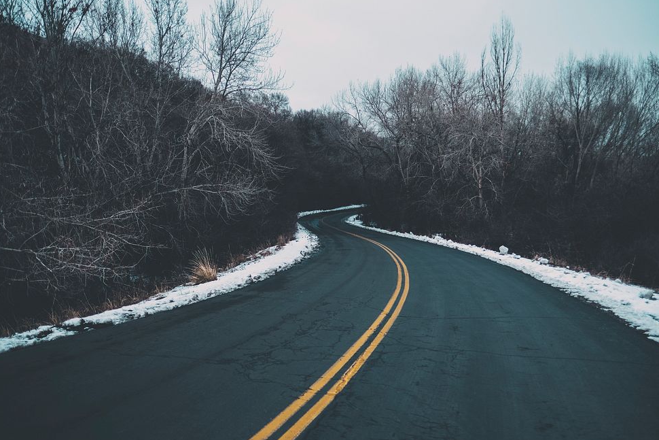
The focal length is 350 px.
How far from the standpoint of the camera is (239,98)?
18.9 m

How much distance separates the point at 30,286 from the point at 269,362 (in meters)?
8.79

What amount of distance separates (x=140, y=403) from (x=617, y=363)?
547cm

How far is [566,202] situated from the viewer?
743 inches

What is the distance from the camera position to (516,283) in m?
9.26

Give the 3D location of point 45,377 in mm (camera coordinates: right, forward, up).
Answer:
(-2992, 3680, -1655)

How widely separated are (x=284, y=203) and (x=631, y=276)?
22.9 m

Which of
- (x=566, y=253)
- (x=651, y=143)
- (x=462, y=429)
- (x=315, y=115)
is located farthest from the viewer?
(x=315, y=115)

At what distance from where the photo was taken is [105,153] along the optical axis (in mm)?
13305

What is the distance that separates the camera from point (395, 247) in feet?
59.8

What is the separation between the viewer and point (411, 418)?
3145 millimetres

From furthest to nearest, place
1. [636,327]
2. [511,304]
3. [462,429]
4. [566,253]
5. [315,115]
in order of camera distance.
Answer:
[315,115], [566,253], [511,304], [636,327], [462,429]

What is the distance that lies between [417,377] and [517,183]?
2416cm

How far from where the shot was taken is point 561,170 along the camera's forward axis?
24176 mm

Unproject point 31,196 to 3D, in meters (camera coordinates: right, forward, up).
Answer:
(-7.06, 8.26, 0.57)

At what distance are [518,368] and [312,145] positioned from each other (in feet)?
187

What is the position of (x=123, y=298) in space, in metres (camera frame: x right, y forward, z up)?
(-4.91, 8.29, -1.87)

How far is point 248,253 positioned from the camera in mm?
16456

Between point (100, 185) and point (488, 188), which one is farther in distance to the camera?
point (488, 188)

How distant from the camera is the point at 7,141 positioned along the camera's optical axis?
7981 mm

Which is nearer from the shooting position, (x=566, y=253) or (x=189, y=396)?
(x=189, y=396)

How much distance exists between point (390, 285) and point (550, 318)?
11.6ft

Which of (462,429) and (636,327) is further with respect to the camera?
(636,327)
